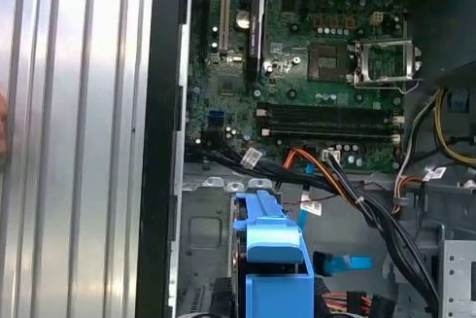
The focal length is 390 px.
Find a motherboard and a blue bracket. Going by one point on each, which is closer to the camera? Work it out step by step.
Motherboard: at (284, 16), depth ≈ 42.9 cm
Blue bracket: at (279, 299), depth ≈ 10.9 cm
Comparison: 10.9 < 42.9
Closer: blue bracket
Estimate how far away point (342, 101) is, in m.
0.425
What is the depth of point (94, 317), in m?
0.423
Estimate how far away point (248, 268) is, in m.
0.114
